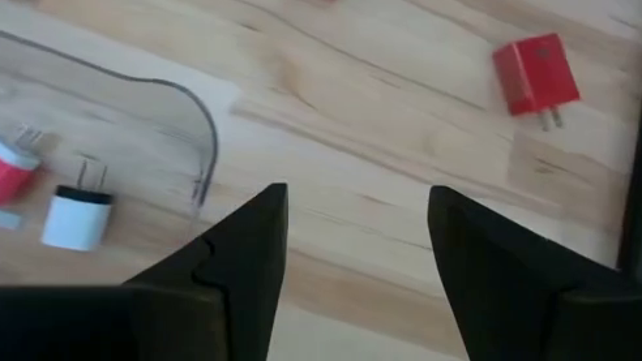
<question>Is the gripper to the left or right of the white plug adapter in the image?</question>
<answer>right</answer>
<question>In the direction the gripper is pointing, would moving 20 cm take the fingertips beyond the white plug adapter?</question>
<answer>yes</answer>
